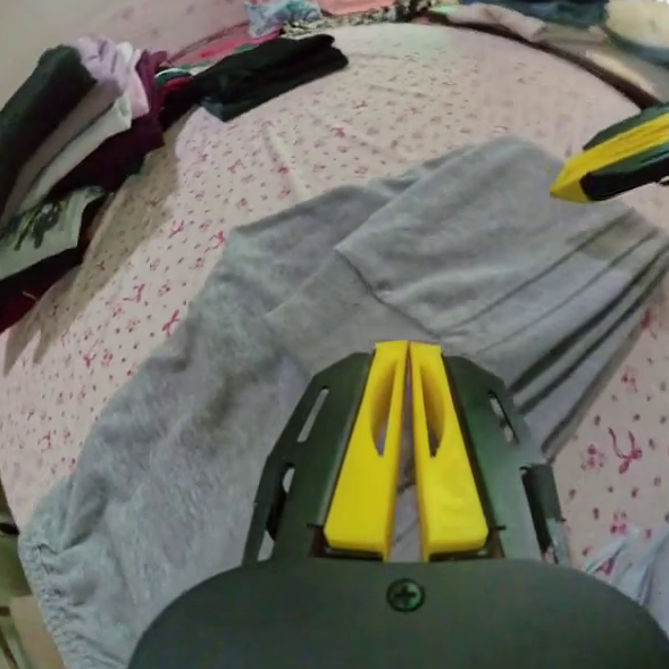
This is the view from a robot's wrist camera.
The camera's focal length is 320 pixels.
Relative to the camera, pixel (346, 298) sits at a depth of 13 inches.
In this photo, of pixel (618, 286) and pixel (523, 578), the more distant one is pixel (618, 286).
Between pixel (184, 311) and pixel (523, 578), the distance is 18 inches.
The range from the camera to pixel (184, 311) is 16 inches.
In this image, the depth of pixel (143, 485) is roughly 11 inches.
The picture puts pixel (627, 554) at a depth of 6 inches.
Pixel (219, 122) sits 27 inches from the camera.
